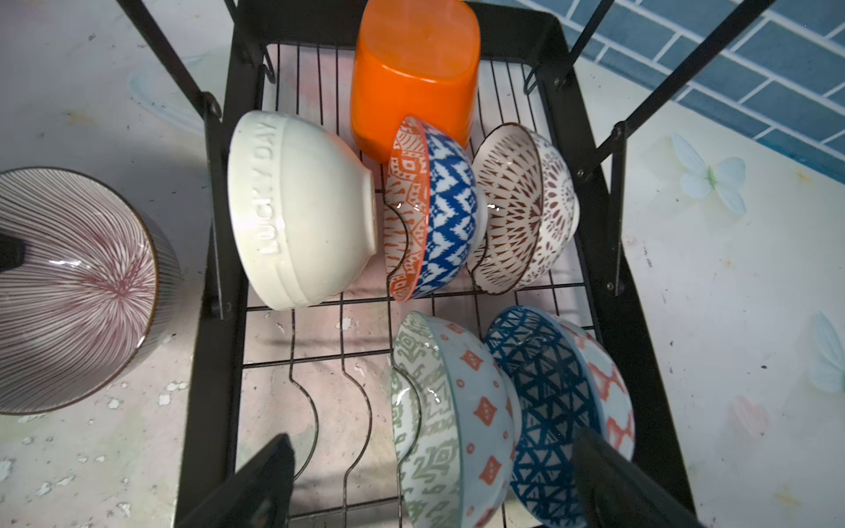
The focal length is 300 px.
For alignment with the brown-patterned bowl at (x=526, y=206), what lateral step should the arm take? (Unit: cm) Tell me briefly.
Around 8.4 cm right.
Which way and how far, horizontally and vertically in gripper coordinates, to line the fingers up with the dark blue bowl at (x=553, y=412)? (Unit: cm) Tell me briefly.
Move 9.4 cm right and 9.5 cm down.
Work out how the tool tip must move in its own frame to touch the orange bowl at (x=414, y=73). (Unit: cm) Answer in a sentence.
Move the gripper 0.7 cm left, 11.1 cm up and 16.8 cm forward.
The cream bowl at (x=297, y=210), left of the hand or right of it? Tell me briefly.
Left.
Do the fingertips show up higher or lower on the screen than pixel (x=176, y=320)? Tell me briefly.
The fingertips are lower in the image.
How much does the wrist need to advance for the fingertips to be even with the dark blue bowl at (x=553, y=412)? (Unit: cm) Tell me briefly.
Roughly 9.2 cm ahead of the tips.
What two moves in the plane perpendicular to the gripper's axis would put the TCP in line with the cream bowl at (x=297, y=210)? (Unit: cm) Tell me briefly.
It's 6.2 cm left and 4.9 cm up.
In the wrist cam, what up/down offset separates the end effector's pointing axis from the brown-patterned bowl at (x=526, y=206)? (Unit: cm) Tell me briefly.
That's 2.4 cm up, gripper frame.
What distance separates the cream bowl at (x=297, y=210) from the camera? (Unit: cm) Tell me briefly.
Close to 14.5 cm.
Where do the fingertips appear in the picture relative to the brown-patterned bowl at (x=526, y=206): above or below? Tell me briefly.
In the picture, the fingertips are below the brown-patterned bowl at (x=526, y=206).
